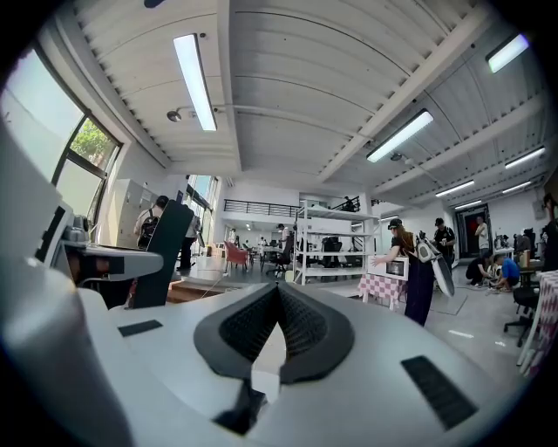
The real-world distance between the surface at 162,217 and the surface at 356,161 is approximately 311 centimetres.
The real-world distance between the surface at 351,168 and the surface at 213,168 is approximately 310 centimetres.
The real-world distance between the surface at 180,269 and the surface at 187,247 is approximately 58 centimetres.
